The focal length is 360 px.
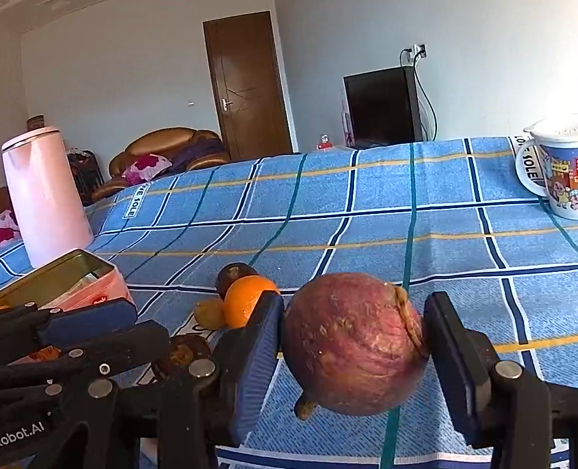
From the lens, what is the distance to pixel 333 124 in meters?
3.096

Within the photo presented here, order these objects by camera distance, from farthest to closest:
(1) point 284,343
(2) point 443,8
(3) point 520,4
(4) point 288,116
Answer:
(4) point 288,116 > (2) point 443,8 > (3) point 520,4 > (1) point 284,343

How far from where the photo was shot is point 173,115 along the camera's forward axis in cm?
414.4

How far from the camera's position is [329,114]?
3.172 m

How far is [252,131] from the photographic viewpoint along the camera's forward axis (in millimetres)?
4525

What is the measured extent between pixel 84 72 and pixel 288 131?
2.912 m

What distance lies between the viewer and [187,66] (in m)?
4.009

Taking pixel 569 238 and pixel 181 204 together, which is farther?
pixel 181 204

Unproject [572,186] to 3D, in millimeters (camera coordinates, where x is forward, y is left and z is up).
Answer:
(265, -274, 43)

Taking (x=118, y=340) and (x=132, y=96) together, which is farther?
(x=132, y=96)

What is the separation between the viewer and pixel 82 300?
0.887ft

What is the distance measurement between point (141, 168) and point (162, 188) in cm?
326.3

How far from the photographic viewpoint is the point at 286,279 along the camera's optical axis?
12.66 inches

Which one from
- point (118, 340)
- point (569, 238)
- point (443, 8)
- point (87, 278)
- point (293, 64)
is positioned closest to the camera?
point (118, 340)

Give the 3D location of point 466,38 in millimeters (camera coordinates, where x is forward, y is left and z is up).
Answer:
(1205, -724, 833)

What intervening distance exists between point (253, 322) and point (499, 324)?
0.549 ft

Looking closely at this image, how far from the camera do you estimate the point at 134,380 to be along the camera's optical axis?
0.227m

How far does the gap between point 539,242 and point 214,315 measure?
0.939 ft

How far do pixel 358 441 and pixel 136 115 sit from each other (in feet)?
15.105

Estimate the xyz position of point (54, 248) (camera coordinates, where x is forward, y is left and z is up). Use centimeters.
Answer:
(50.5, 39.7, -3.2)

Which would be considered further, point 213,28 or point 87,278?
point 213,28

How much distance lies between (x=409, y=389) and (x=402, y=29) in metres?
2.009

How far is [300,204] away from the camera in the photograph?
46.4 cm
